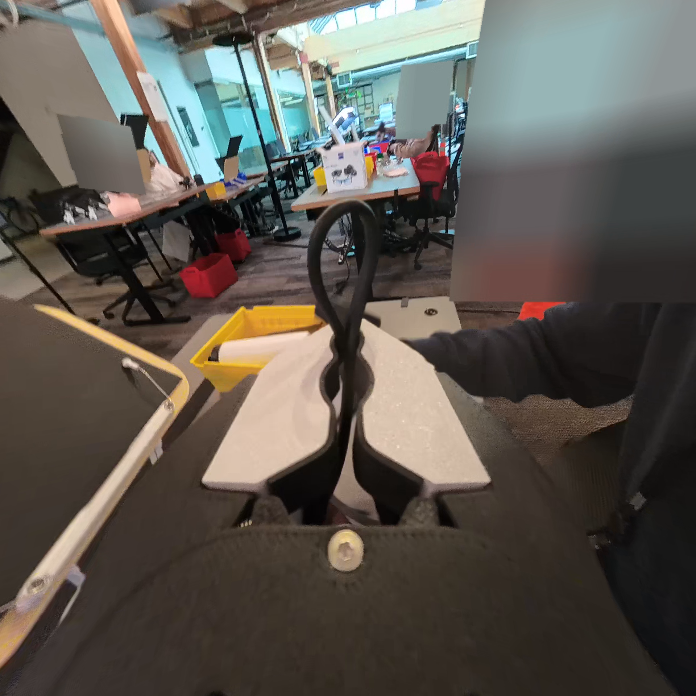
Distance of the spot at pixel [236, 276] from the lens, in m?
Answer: 3.020
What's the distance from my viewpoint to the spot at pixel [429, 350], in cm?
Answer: 40.0
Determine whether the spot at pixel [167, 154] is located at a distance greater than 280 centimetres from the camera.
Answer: Yes
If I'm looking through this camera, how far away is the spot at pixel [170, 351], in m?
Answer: 2.159
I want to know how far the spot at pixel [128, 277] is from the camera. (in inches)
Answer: 88.8
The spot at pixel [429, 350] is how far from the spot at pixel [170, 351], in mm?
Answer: 2265
